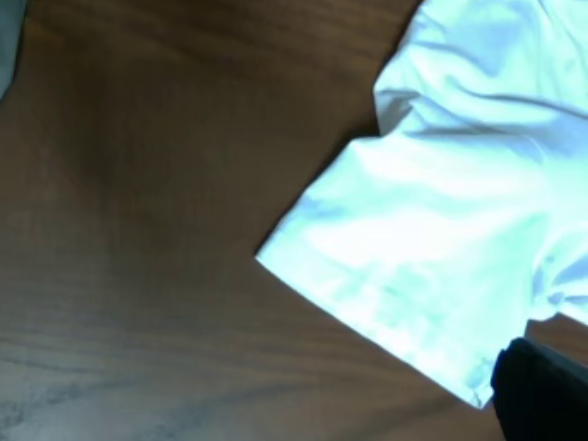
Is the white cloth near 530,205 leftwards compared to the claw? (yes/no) No
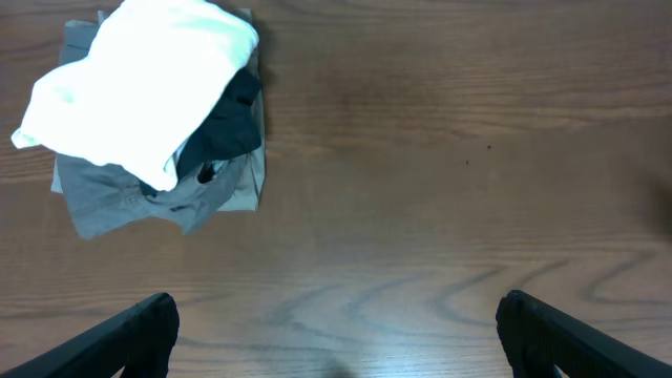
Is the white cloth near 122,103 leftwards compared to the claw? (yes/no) Yes
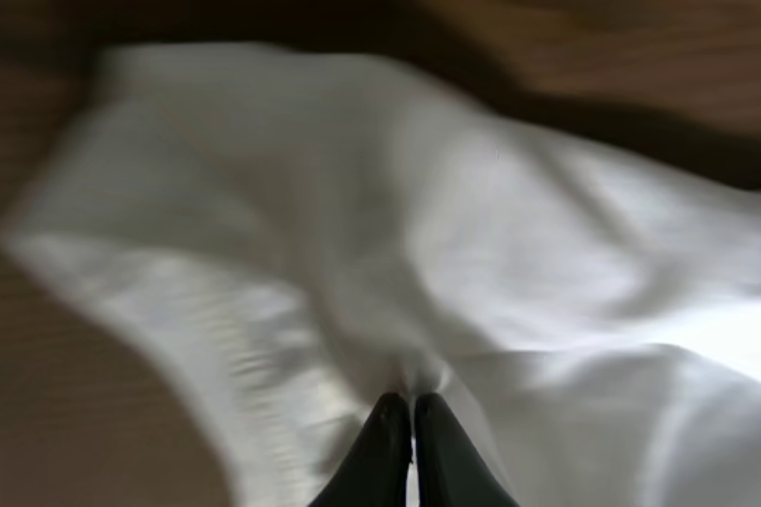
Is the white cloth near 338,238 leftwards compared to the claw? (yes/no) Yes
